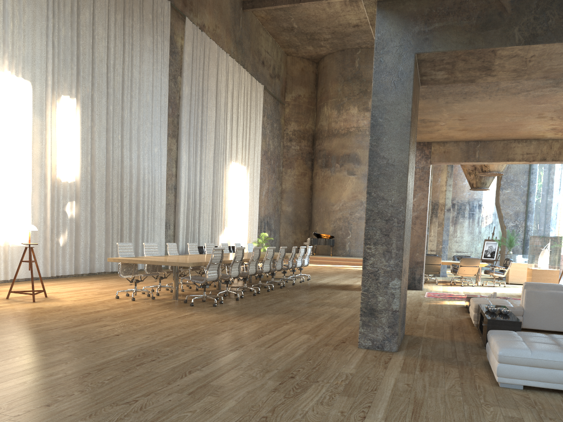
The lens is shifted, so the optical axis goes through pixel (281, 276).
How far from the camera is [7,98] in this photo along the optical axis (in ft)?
33.1

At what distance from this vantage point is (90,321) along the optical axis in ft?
21.3

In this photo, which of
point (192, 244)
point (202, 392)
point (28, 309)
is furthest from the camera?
point (192, 244)

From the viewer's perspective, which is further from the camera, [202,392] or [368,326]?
[368,326]

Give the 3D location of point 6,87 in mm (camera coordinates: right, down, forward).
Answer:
(-5726, -3928, 10054)

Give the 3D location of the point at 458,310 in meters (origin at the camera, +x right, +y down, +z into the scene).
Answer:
(3.37, 0.64, 9.18)

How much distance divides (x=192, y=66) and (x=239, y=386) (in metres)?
15.9

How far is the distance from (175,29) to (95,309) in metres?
12.5

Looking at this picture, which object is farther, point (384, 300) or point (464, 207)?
point (464, 207)

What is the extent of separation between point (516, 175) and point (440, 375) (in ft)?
51.2

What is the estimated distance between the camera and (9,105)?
10.1 metres

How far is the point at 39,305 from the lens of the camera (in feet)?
25.1

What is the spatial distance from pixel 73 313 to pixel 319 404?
15.9 feet

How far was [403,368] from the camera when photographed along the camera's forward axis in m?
4.75

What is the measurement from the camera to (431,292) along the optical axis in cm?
1245

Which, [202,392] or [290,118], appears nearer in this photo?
[202,392]

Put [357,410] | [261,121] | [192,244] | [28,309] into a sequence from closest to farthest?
1. [357,410]
2. [28,309]
3. [192,244]
4. [261,121]

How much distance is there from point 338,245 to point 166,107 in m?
13.7

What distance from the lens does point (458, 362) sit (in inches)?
200

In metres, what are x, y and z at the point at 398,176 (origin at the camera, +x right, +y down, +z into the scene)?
(1.29, -1.10, 5.32)

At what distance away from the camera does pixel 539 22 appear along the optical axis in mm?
4804

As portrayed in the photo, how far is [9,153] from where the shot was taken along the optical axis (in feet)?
33.4

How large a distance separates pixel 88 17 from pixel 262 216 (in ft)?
46.2
